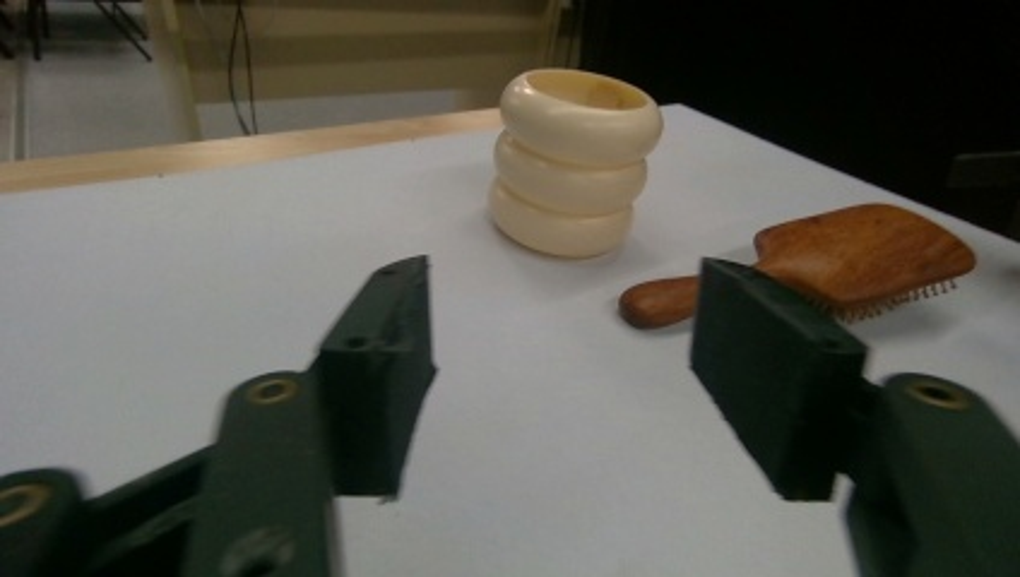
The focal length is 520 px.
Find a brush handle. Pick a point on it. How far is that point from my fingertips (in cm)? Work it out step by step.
Where the fingertips would meet: pixel (554, 323), depth: about 11.4 cm
Brush handle: pixel (657, 301), depth: about 29.8 cm
Forward = object depth - fingertip depth = 29.8 - 11.4 = 18.4 cm
Right of the fingertips: about 7.5 cm
Down from the fingertips: about 0.0 cm
Straight-line distance = sqrt(forward^2 + right^2 + down^2) = sqrt(18.4^2 + 7.5^2 + 0.0^2) = 19.9 cm
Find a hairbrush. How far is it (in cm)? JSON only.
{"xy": [864, 258], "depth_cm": 31.9}
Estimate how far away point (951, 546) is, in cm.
5.0
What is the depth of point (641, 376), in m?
0.274
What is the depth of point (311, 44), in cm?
138.5
